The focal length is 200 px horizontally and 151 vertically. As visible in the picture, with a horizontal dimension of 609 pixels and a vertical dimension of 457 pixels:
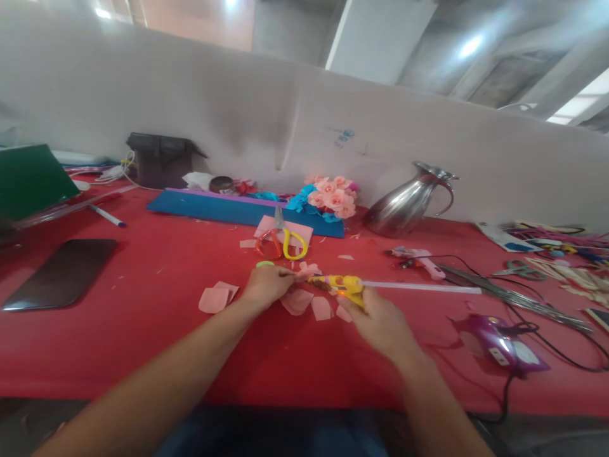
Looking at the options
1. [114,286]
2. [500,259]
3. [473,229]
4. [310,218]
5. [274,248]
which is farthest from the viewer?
[473,229]

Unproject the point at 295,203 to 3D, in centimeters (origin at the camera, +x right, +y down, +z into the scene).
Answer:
(-2.6, -9.4, 56.2)

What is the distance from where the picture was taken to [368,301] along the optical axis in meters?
0.29

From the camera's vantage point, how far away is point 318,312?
34.2cm

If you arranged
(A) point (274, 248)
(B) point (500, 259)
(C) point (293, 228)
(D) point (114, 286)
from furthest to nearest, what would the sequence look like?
1. (B) point (500, 259)
2. (C) point (293, 228)
3. (A) point (274, 248)
4. (D) point (114, 286)

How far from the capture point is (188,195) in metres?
0.50

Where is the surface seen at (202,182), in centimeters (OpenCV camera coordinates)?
(-28.9, -17.0, 53.9)

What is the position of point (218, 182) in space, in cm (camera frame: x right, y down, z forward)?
(-27.2, -19.0, 60.9)

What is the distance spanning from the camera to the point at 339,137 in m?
0.51

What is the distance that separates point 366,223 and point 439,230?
0.941 feet

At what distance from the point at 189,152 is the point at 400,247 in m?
0.67

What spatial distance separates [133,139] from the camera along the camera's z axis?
0.47 meters

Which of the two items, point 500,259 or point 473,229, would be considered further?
point 473,229

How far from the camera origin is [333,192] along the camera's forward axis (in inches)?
20.39

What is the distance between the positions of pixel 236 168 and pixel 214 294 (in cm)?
49.2

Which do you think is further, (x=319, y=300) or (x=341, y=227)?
(x=341, y=227)

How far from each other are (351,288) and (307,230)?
0.26 metres

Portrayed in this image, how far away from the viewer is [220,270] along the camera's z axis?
368 mm

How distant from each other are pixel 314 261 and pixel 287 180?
0.37 metres

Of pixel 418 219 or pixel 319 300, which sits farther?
pixel 418 219

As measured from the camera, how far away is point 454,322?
1.318ft

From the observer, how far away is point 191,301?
307 mm

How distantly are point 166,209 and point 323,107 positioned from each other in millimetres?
486
